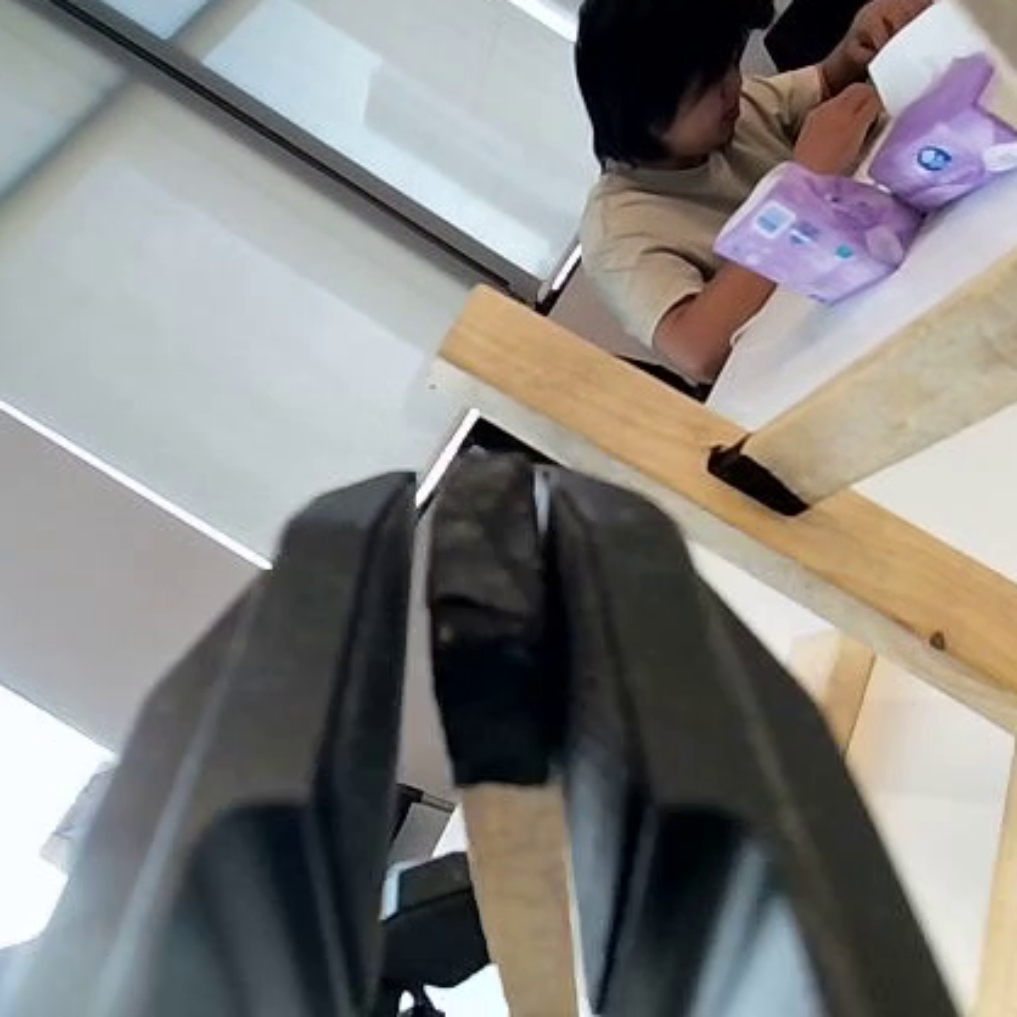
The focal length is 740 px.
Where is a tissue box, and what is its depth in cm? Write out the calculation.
Position in the image: (826, 237)
Opposite edges: (750, 198), (895, 267)
Apparent size = √((895 − 750)² + (267 − 198)²) = 161 px
Physical size ≈ 12.4 cm
Depth = focal length × physical size ÷ apparent size = 740 × 12.4 ÷ 161 = 57.0 cm
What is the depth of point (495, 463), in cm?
9.5
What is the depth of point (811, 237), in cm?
59.5
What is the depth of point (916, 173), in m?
0.55
